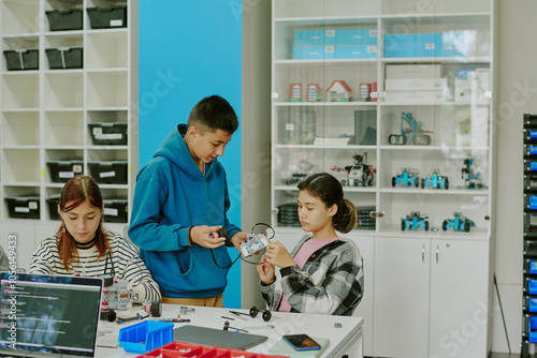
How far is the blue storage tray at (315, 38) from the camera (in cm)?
443.8
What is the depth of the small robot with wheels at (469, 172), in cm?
420.3
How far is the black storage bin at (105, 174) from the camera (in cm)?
453.9
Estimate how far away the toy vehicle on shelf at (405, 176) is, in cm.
435.5
